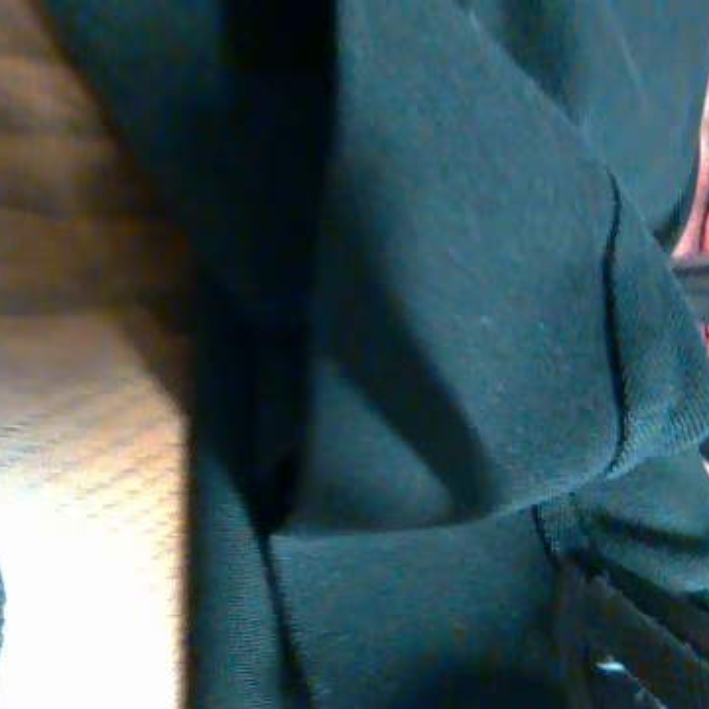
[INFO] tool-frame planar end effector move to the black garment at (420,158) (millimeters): right 24 and up 57
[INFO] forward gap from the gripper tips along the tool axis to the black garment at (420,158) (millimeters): 27
